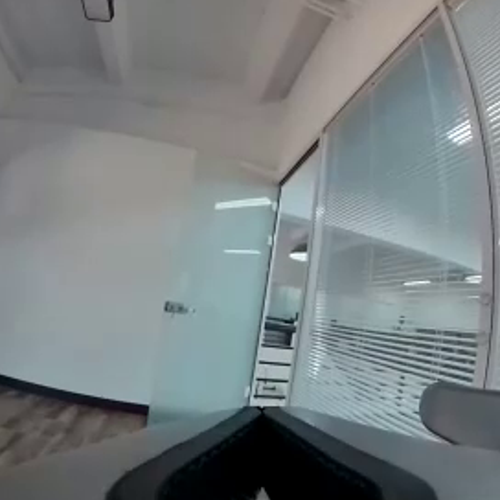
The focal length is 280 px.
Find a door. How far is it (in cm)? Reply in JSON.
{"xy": [214, 304], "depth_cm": 228.7}
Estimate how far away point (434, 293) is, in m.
0.784
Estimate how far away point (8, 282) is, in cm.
198.8
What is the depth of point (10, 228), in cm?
201.9
